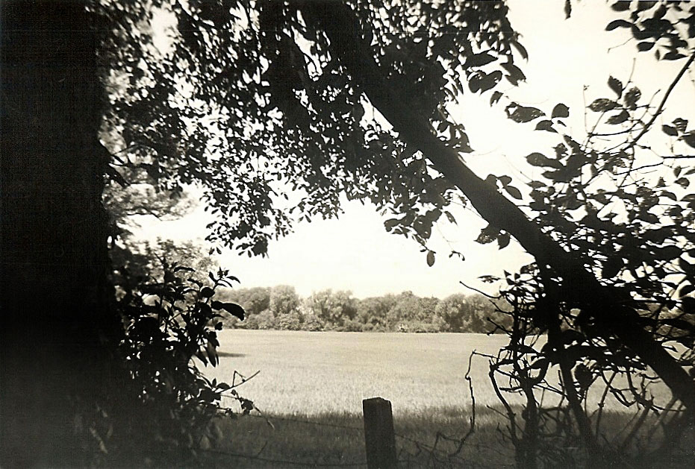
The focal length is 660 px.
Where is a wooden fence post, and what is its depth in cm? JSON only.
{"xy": [379, 434], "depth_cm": 240.1}
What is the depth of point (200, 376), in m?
2.560
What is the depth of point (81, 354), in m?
2.575
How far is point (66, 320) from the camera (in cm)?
259.8
